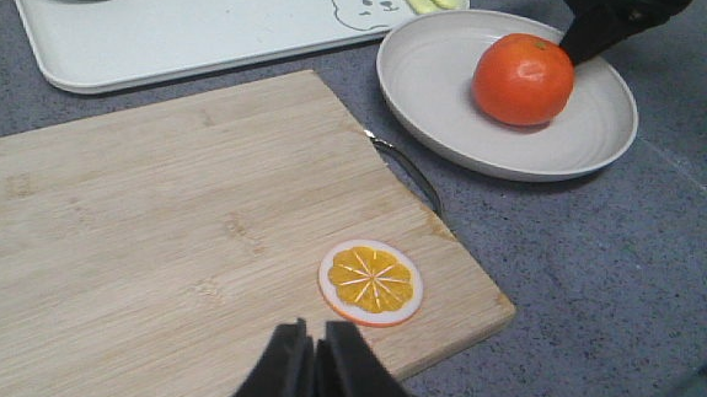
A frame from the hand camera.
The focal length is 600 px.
gripper aperture needed for the orange at (523, 80), in inches?

2.7

Say how far the orange at (523, 80) is from the plate at (429, 55). In inches, please.

4.0

which one closer to camera, the orange at (523, 80) or the plate at (429, 55)?

orange

